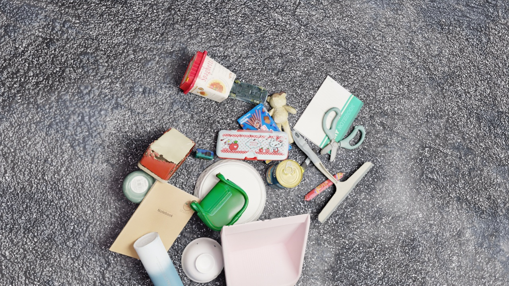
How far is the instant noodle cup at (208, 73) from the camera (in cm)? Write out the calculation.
Endpoints: (187, 68), (232, 86)
True span ≈ 13.7 cm
Apparent span = √((232 - 187)² + (86 - 68)²) = 48 px
Focal length ≈ 360 px
Distance = focal length × true span / apparent span = 360 × 13.7 / 48 = 102.8 cm
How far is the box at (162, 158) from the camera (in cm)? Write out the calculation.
Endpoints: (181, 133), (150, 175)
True span ≈ 13.3 cm
Apparent span = √((181 - 150)² + (175 - 133)²) = 52 px
Distance = focal length × true span / apparent span = 360 × 13.3 / 52 = 92.1 cm
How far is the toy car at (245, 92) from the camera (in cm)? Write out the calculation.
Endpoints: (231, 88), (266, 98)
True span ≈ 10.8 cm
Apparent span = √((266 - 231)² + (98 - 88)²) = 36 px
Distance = focal length × true span / apparent span = 360 × 10.8 / 36 = 108.0 cm
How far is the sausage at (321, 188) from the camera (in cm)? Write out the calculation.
Endpoints: (304, 199), (343, 173)
True span ≈ 14.0 cm
Apparent span = √((343 - 304)² + (199 - 173)²) = 47 px
Distance = focal length × true span / apparent span = 360 × 14.0 / 47 = 107.2 cm
